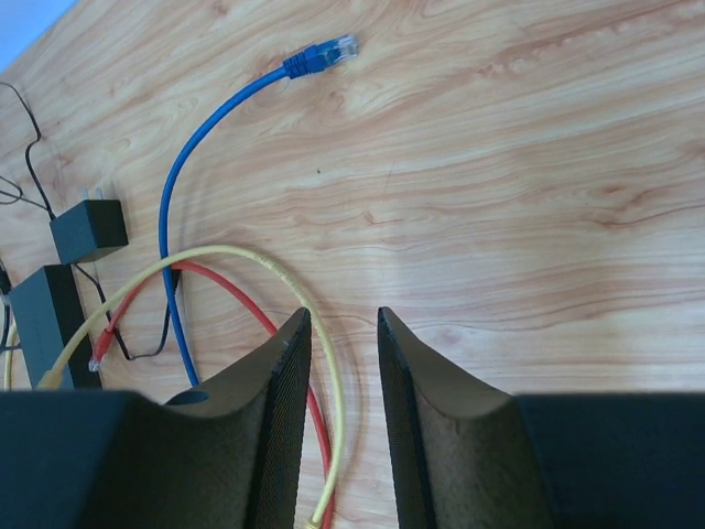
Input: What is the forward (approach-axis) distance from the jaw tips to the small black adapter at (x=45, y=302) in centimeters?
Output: 16.8 cm
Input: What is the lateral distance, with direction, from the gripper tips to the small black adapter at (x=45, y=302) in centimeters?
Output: 30.9 cm left
